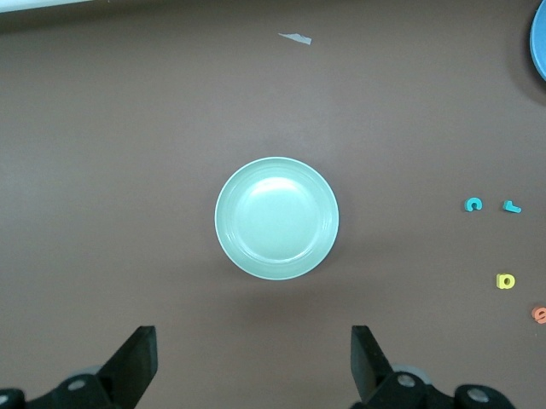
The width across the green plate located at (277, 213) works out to 19.7 centimetres.
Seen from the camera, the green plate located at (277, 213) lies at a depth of 54.4 centimetres.
